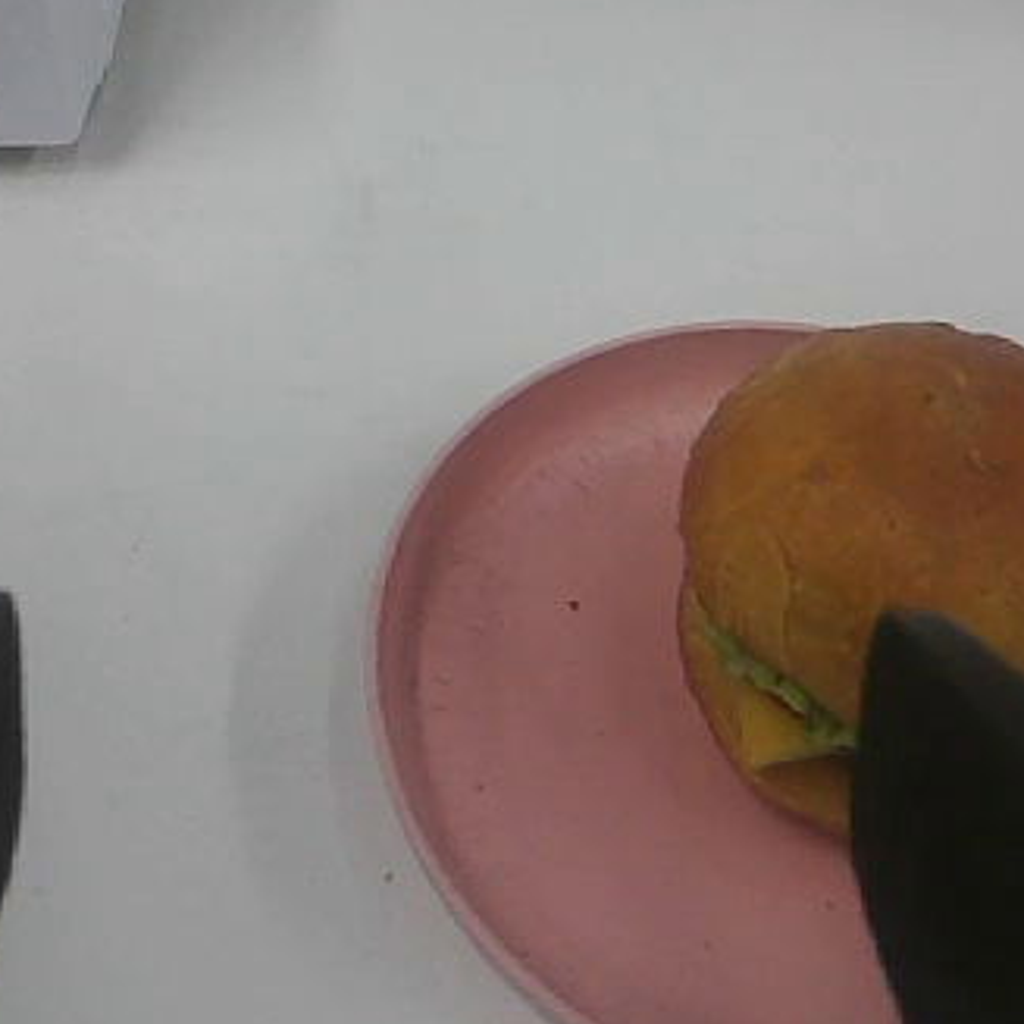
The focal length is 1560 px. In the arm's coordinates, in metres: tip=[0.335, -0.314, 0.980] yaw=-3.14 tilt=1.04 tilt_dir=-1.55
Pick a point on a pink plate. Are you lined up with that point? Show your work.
Pink plate: pixel (533, 706)
Where the gripper would land, going straight down: below the picture
Error right in the picture: about 0.018 m
Error up in the picture: about 0.108 m
Picture right, in the arm's axes = (cos(yaw), sin(yaw)) = (cos(-3.14), sin(-3.14)) = (-1.000, -0.002)
Picture up, in the arm's axes = (-sin(yaw), cos(yaw)) = (0.002, -1.000)
Move = error right * picture right + error up * picture up = 0.018 * (-1.000, -0.002) + 0.108 * (0.002, -1.000) = (-0.018, -0.108) m
New position = tip + move = (0.335, -0.314) + (-0.018, -0.108) = (0.317, -0.422) m
Length of the move = sqrt((-0.018)^2 + (-0.108)^2) = 0.109 m
Lined up (within 0.02 m)? 0.109 >= 0.02, so no
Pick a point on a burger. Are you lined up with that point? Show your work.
Burger: pixel (922, 518)
Where the gripper would land, going straight down: below the picture
Error right in the picture: about 0.077 m
Error up in the picture: about 0.084 m
Picture right, in the arm's axes = (cos(yaw), sin(yaw)) = (cos(-3.14), sin(-3.14)) = (-1.000, -0.002)
Picture up, in the arm's axes = (-sin(yaw), cos(yaw)) = (0.002, -1.000)
Move = error right * picture right + error up * picture up = 0.077 * (-1.000, -0.002) + 0.084 * (0.002, -1.000) = (-0.077, -0.084) m
New position = tip + move = (0.335, -0.314) + (-0.077, -0.084) = (0.258, -0.398) m
Length of the move = sqrt((-0.077)^2 + (-0.084)^2) = 0.114 m
Lined up (within 0.02 m)? 0.114 >= 0.02, so no
